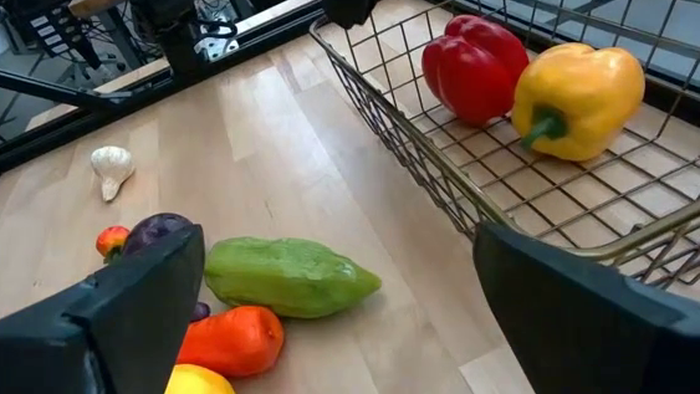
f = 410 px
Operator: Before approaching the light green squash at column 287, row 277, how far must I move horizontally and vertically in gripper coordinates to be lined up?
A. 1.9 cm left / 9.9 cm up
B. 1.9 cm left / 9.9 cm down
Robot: B.
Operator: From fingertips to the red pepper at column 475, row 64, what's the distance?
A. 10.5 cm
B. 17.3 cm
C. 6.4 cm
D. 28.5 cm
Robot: D.
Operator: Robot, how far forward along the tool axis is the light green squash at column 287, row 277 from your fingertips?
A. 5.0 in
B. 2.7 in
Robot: A.
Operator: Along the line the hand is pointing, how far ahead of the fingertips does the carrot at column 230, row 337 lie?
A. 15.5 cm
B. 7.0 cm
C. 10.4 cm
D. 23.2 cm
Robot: C.
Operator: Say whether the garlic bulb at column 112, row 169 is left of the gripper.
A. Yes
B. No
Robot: A.
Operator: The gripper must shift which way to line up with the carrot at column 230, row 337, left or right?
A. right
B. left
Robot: B.
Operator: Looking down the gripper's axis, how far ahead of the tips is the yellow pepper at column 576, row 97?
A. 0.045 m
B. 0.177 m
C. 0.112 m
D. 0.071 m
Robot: B.
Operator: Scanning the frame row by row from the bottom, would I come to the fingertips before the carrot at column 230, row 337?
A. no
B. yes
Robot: A.
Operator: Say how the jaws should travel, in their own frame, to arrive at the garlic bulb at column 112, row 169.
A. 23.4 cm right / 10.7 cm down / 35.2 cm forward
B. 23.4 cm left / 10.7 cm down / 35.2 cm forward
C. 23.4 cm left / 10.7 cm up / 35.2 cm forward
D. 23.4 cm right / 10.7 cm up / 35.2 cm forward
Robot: B.
